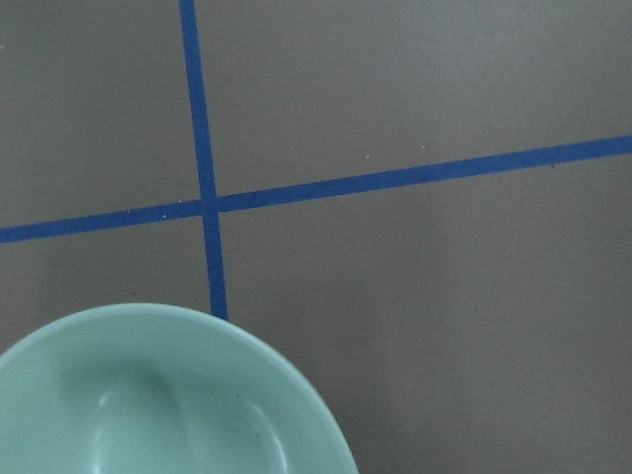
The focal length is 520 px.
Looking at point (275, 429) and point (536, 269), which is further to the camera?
point (536, 269)

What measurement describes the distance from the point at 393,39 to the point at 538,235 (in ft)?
0.467

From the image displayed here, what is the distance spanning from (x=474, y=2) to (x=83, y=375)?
0.286 meters

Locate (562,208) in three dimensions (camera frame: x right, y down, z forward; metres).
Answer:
(0.136, -0.016, 0.289)

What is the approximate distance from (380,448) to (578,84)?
232 millimetres

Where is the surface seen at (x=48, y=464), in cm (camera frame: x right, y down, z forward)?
(-9.8, 8.3, 18.9)

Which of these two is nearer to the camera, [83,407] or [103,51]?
[83,407]

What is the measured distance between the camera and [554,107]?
0.296 meters

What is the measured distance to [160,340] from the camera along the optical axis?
0.625 feet

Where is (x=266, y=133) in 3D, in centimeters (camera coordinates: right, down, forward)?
(-3.0, -6.3, 31.9)

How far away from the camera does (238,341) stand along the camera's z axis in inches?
7.49

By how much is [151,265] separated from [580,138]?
0.851 feet

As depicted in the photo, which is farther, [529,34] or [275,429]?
[529,34]

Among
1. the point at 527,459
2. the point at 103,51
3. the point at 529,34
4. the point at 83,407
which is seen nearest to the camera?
the point at 83,407

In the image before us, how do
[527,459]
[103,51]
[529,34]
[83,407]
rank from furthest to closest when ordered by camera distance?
[103,51] > [529,34] > [527,459] > [83,407]

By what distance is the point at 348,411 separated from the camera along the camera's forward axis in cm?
29.3

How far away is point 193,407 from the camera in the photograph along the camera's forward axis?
0.202 metres

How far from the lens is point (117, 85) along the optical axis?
0.337 metres

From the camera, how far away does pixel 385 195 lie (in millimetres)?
304

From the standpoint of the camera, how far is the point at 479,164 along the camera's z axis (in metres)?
0.298

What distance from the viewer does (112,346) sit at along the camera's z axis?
190 mm

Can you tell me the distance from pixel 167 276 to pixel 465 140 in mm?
194

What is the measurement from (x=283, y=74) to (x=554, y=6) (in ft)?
0.531
